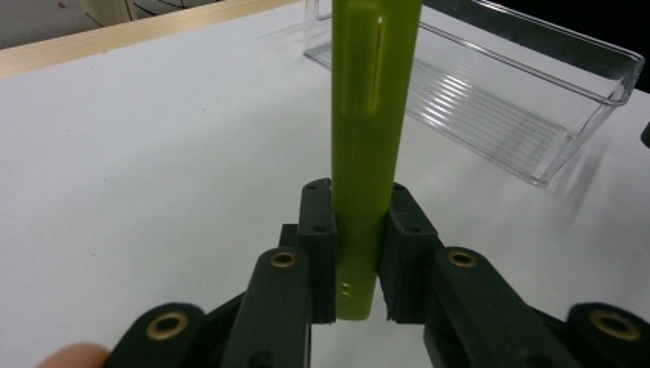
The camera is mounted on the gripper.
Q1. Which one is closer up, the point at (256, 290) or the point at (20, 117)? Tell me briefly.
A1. I'd say the point at (256, 290).

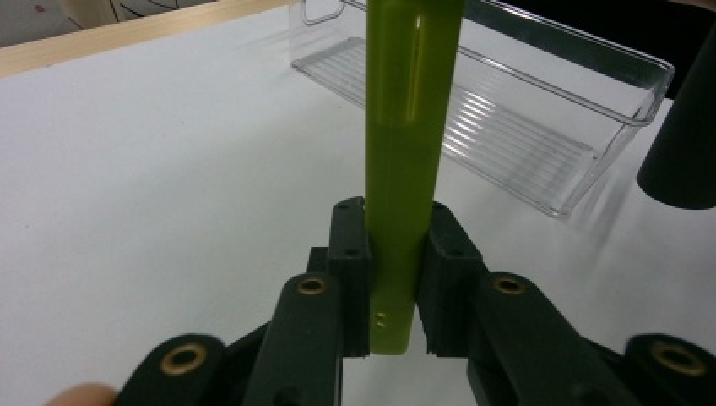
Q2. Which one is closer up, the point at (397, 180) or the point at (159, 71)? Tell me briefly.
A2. I'd say the point at (397, 180).

